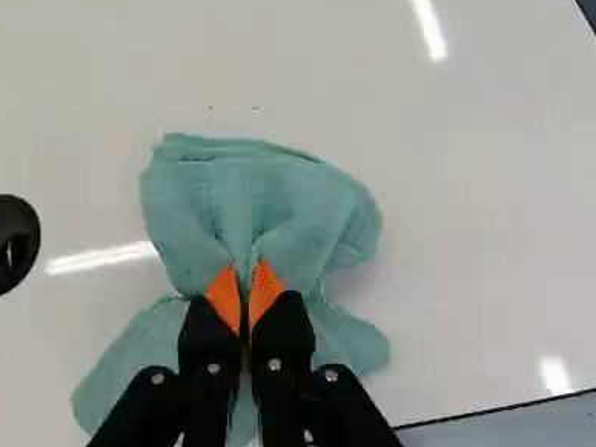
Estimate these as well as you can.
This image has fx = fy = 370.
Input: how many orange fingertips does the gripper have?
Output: two
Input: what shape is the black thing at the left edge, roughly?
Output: rounded, cut off by the frame
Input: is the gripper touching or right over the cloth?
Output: Yes, its fingertips are at the cloth.
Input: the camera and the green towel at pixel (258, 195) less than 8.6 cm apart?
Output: no
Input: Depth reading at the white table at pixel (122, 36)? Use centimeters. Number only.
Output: 30.1
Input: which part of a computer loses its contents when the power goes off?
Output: the RAM
